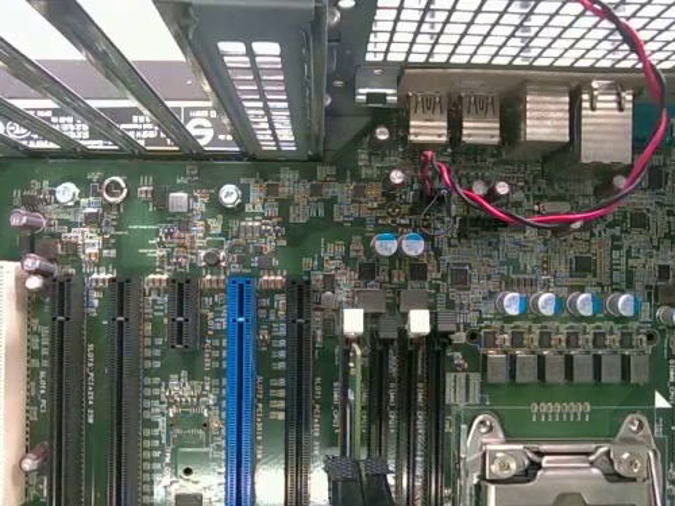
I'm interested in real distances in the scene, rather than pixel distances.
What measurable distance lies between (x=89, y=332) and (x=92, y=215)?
43 millimetres

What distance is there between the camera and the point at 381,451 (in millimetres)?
189

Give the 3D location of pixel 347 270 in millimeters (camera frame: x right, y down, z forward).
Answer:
(4, 7, 195)

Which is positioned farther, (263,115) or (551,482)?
(551,482)

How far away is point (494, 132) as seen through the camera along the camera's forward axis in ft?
0.602

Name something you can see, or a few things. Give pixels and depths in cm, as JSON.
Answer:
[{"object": "white slot clips", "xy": [353, 320], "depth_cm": 17.5}, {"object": "green motherboard", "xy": [575, 244], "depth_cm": 19.9}]

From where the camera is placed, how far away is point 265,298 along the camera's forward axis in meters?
0.193

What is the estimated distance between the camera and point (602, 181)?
196 millimetres

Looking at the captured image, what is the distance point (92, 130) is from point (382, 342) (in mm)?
115

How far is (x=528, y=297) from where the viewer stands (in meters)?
0.196

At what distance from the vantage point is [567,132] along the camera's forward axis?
0.172 metres

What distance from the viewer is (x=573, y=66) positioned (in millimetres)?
164

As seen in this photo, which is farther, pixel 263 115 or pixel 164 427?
pixel 164 427

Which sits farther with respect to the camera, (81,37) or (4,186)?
(4,186)

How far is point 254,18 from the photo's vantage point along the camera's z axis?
0.091 m

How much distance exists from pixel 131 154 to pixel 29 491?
0.128 meters

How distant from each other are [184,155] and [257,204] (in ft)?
0.102

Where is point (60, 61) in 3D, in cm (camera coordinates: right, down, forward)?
(-5.9, -4.1, 11.4)
